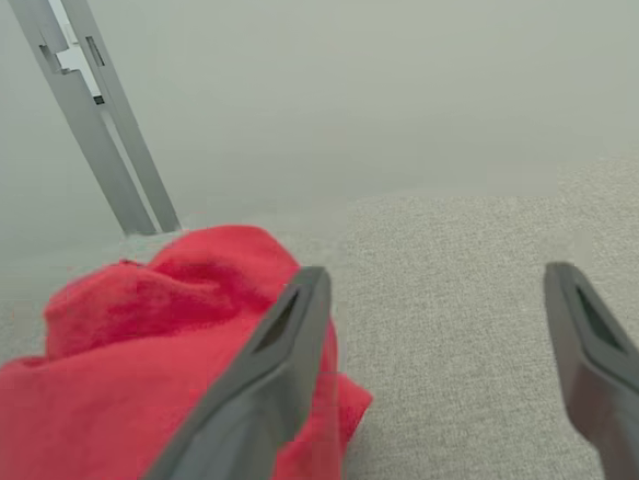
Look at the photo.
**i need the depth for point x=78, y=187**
About 802 mm

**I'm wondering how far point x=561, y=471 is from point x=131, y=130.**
About 694 mm

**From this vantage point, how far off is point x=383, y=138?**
About 742 mm

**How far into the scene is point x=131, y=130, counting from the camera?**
About 759 mm

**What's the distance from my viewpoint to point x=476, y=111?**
About 714 mm

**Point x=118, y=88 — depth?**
About 732 mm

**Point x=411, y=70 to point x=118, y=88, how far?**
About 373 mm

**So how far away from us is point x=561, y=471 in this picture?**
About 199 mm

